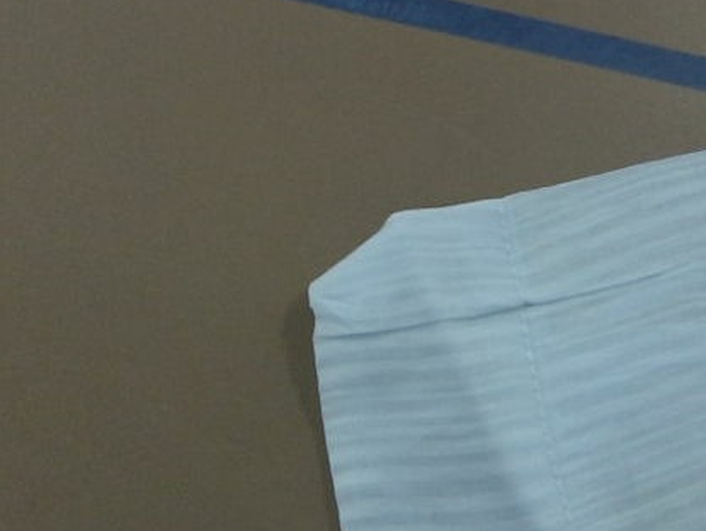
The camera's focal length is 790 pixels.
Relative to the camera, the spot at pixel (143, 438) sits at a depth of 16.8 cm.
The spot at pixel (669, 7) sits 20.2 cm from the camera.
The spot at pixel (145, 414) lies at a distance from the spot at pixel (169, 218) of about 4.3 cm.
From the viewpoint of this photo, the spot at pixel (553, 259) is 18.1 cm away.
